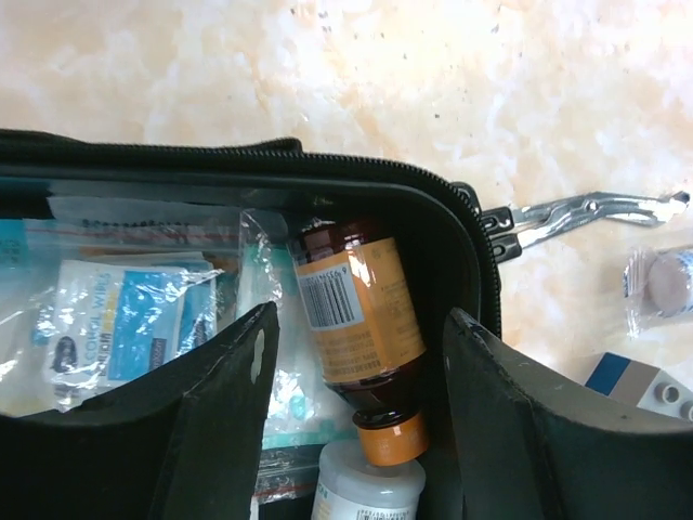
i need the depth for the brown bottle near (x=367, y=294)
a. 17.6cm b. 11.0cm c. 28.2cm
a.
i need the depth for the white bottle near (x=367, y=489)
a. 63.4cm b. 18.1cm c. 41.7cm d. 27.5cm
b.
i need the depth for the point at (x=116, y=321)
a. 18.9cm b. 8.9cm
a.
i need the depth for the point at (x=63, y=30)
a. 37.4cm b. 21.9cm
b.
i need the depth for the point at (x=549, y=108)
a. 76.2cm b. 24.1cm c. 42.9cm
b.
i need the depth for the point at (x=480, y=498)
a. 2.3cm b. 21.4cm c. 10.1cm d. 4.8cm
c.
